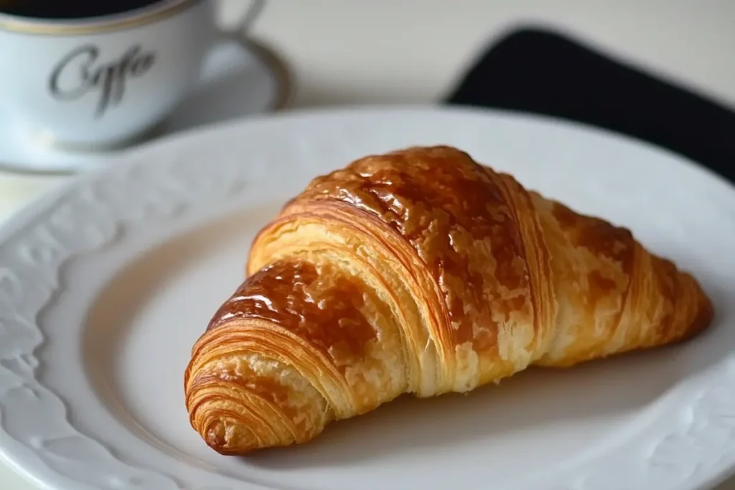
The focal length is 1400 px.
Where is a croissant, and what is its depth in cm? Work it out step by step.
Pixel: (420, 297)
Edges: (195, 344), (666, 260)
Size in the image = √((666 − 195)² + (344 − 260)²) = 478 px
Actual size ≈ 13.2 cm
Distance from the camera = focal length × actual size ÷ size in the image = 1400 × 13.2 ÷ 478 = 38.7 cm
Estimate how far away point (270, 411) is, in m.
0.372
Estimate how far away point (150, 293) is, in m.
0.437
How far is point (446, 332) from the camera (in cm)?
38.2
